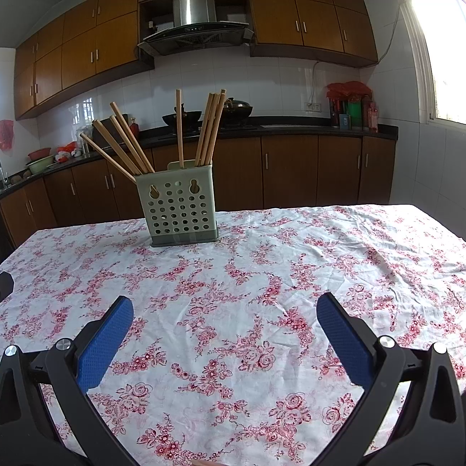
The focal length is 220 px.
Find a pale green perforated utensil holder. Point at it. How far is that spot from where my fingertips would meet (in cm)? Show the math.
Where the fingertips would meet: pixel (227, 293), depth ~ 12.9 cm
Pale green perforated utensil holder: pixel (176, 198), depth ~ 37.0 cm
Forward = object depth - fingertip depth = 37.0 - 12.9 = 24.1 cm
Right of the fingertips ~ -8.4 cm
Down from the fingertips ~ -9.6 cm
Total distance = sqrt(forward**2 + right**2 + down**2) = sqrt(24.1**2 + (-8.4)**2 + (-9.6)**2) = 27.3 cm
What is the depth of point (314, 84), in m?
1.639
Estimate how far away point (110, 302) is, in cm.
28.1
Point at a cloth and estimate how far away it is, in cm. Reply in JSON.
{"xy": [226, 369], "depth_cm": 19.1}
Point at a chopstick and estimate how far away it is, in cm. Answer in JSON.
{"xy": [97, 123], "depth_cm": 25.8}
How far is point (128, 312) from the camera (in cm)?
10.6
